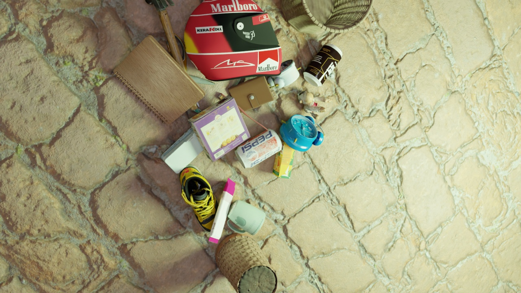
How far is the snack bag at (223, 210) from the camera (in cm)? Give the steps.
Edge pixels: (232, 180), (213, 242)
Real span ≈ 20.2 cm
Span in the image = √((232 - 213)² + (242 - 180)²) = 65 px
Focal length ≈ 370 px
Depth = focal length × real span / span in the image = 370 × 20.2 / 65 = 115.0 cm
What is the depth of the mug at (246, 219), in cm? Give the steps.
Edge pixels: (228, 212), (262, 225)
Real span ≈ 11.7 cm
Span in the image = √((262 - 228)² + (225 - 212)²) = 36 px
Depth = focal length × real span / span in the image = 370 × 11.7 / 36 = 120.2 cm
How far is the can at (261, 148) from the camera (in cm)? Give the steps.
Edge pixels: (238, 160), (279, 136)
Real span ≈ 14.7 cm
Span in the image = √((279 - 238)² + (160 - 136)²) = 48 px
Depth = focal length × real span / span in the image = 370 × 14.7 / 48 = 113.3 cm
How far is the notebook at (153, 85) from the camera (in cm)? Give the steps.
Edge pixels: (130, 52), (188, 109)
Real span ≈ 22.5 cm
Span in the image = √((188 - 130)² + (109 - 52)²) = 81 px
Depth = focal length × real span / span in the image = 370 × 22.5 / 81 = 102.8 cm
